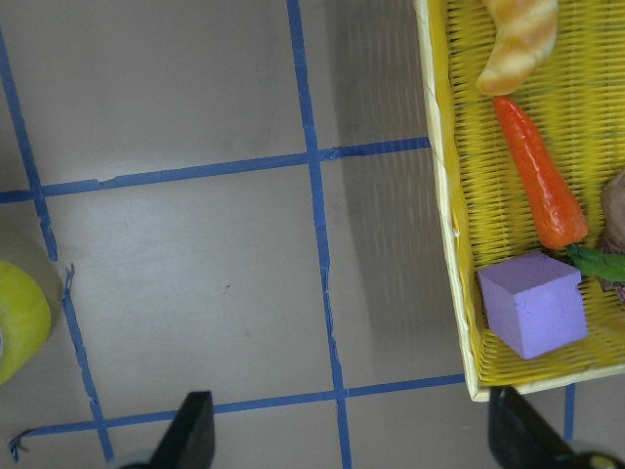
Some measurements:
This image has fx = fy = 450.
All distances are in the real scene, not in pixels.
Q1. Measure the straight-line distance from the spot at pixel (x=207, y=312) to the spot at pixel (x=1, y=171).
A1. 217 mm

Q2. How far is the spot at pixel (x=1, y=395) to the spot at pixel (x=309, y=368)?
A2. 308 mm

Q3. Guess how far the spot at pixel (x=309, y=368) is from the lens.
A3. 450 mm

